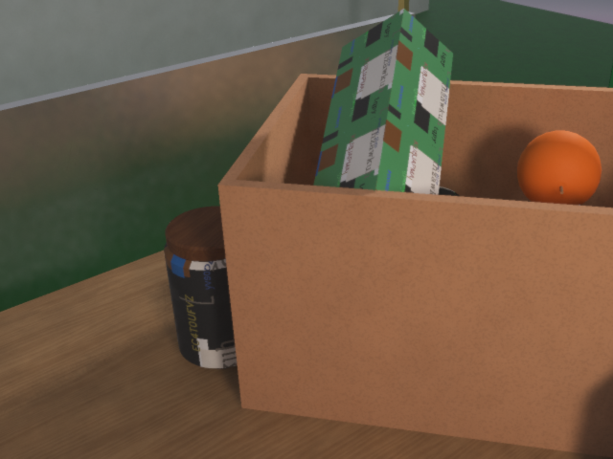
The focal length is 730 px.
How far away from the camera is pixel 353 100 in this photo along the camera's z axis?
1.970 feet

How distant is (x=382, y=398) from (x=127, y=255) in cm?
56.9

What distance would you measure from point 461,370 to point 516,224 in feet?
0.45

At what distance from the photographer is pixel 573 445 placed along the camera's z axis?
1.915ft

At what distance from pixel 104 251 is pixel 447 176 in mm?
518

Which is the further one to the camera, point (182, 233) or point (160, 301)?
point (160, 301)

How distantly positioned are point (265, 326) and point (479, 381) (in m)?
0.17

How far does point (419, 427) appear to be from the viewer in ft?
2.01

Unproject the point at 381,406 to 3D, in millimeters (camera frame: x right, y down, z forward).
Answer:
(63, 148, 609)

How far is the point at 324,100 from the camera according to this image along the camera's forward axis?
2.472ft

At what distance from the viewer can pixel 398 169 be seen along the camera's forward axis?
54.4 centimetres

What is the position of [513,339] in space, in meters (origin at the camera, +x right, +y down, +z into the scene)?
(0.156, 0.083, 0.546)

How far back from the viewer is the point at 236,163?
569 mm

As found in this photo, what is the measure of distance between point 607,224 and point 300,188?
0.696ft

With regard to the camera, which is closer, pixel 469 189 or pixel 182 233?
pixel 182 233

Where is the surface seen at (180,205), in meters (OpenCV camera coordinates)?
(-0.186, -0.036, 1.085)

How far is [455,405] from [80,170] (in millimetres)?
604

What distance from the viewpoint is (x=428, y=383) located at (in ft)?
1.92

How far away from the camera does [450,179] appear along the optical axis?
2.508 feet

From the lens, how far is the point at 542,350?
54.5 centimetres
